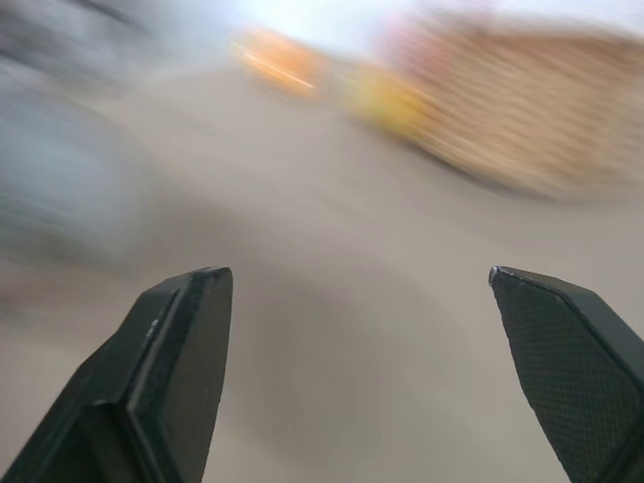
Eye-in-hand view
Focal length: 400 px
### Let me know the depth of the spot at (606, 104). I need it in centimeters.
It's about 30.4 cm away.

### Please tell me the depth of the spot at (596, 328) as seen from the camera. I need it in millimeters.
Around 66 mm.

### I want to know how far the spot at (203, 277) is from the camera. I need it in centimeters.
I'd say 8.1 cm.

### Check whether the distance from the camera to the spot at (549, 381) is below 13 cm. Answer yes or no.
Yes.

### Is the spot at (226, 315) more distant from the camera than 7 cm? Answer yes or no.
Yes.

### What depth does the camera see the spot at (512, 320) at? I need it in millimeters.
93 mm from the camera.

